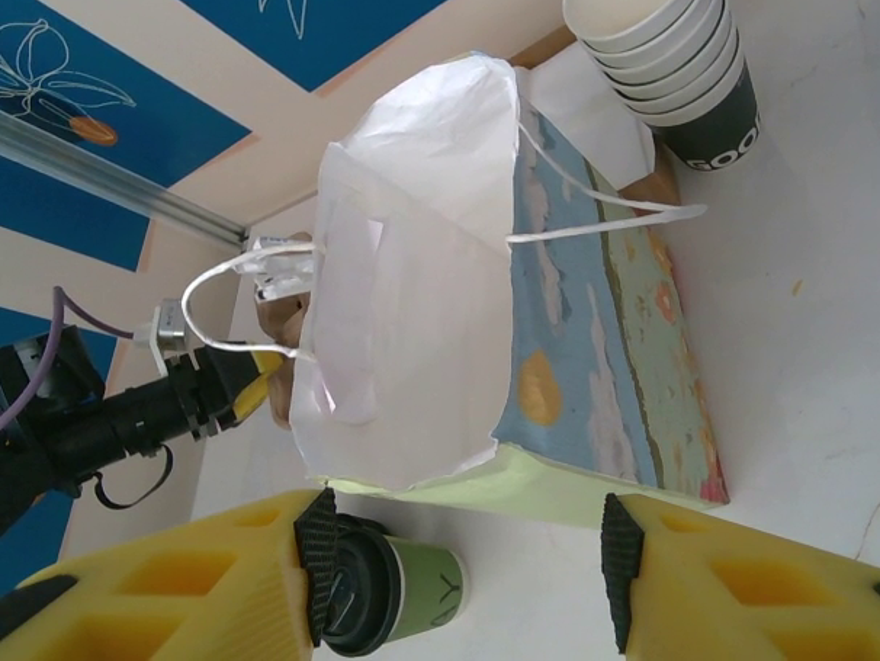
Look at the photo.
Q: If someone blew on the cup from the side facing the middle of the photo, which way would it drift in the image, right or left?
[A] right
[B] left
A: [A]
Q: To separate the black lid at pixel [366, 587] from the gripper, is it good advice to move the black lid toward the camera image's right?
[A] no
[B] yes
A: [A]
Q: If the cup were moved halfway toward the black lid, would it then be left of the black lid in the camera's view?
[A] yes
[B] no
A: [B]
